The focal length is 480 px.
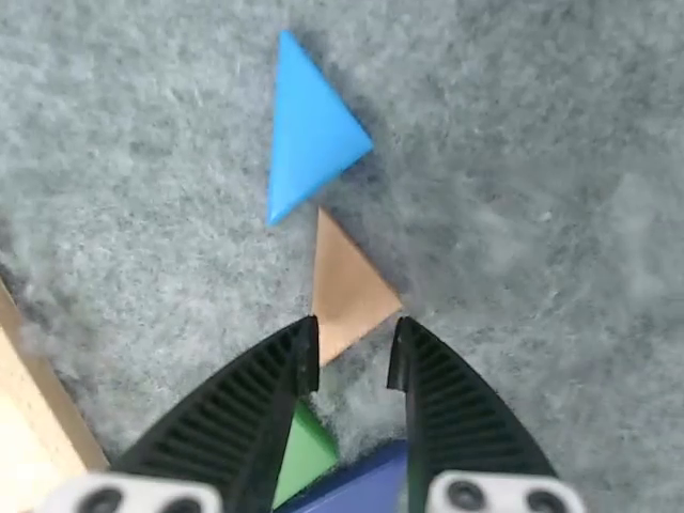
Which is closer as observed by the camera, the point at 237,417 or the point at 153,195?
the point at 237,417

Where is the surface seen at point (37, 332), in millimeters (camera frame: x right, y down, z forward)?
(-87, 24, 142)

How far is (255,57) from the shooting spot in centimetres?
12.3

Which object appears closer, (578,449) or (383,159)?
(383,159)

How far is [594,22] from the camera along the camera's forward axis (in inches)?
4.70

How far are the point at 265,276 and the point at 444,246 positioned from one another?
51 mm

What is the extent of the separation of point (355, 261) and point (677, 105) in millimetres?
91

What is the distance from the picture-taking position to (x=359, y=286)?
5.24 inches

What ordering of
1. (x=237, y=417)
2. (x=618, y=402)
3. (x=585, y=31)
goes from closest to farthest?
1. (x=237, y=417)
2. (x=585, y=31)
3. (x=618, y=402)

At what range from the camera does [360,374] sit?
144 mm

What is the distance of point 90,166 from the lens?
0.130 meters

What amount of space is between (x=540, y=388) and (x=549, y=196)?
0.057m

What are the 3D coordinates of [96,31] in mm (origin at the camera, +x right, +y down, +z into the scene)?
(-60, -55, 122)

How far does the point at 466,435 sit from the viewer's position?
0.086 meters

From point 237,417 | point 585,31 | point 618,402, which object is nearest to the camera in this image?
point 237,417

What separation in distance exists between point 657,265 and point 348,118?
0.309ft

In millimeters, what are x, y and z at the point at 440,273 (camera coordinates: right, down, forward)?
(29, 6, 135)

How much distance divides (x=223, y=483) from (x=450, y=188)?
8.9cm

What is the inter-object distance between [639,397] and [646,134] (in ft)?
0.251

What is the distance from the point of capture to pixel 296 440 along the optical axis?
0.462 feet

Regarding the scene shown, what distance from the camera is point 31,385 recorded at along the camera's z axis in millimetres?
136

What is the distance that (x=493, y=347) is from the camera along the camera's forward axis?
0.462 feet

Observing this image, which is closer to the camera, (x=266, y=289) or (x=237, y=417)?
(x=237, y=417)
